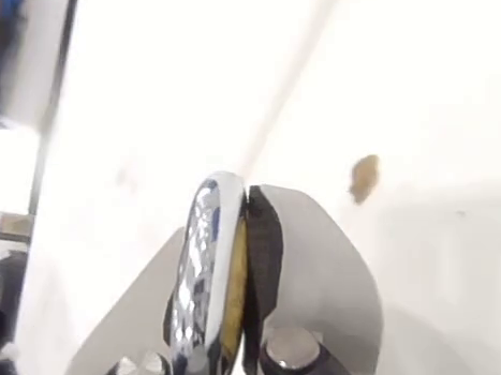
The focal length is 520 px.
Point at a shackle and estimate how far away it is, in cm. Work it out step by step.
Pixel: (201, 294)
Endpoints: (175, 284), (245, 293)
Apparent size = √((245 − 175)² + (293 − 284)²) = 71 px
Actual size ≈ 1.3 cm
Distance = focal length × actual size ÷ apparent size = 520 × 1.3 ÷ 71 = 9.5 cm
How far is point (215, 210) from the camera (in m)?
0.100
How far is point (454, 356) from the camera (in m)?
0.121
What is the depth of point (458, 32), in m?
0.131
